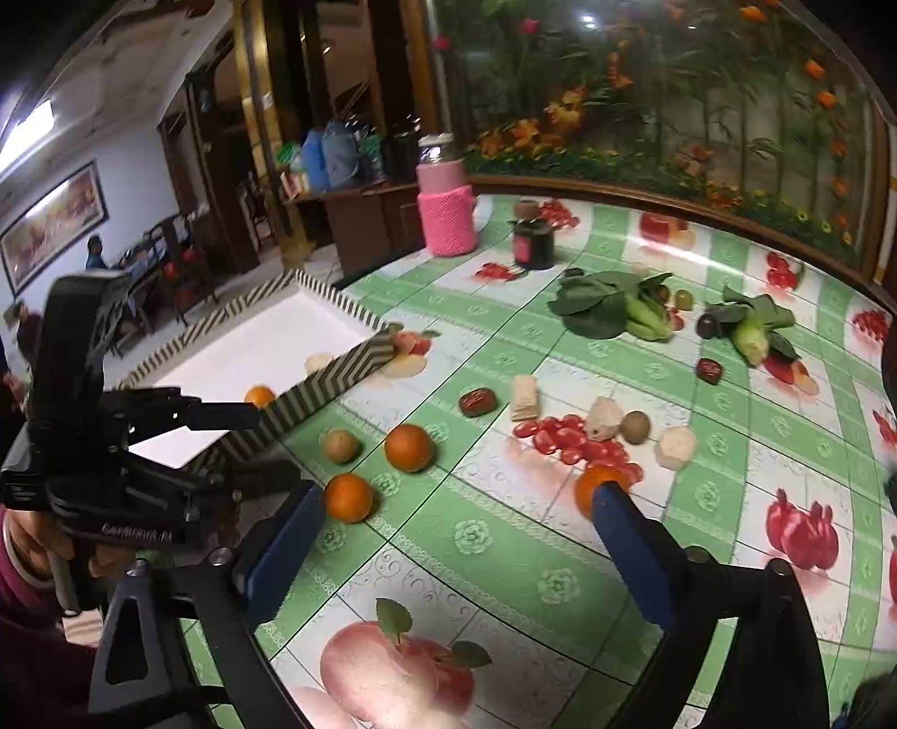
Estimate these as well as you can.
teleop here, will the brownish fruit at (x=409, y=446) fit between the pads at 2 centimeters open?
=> Nope
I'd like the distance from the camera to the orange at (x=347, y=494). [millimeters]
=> Measured from the camera, the orange at (x=347, y=494) is 190 millimeters away.
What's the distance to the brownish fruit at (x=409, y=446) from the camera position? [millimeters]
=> From the lens, the brownish fruit at (x=409, y=446) is about 211 millimeters away.
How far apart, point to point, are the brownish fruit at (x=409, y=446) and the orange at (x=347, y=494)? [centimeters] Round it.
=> The distance separating the brownish fruit at (x=409, y=446) and the orange at (x=347, y=494) is roughly 5 centimeters.
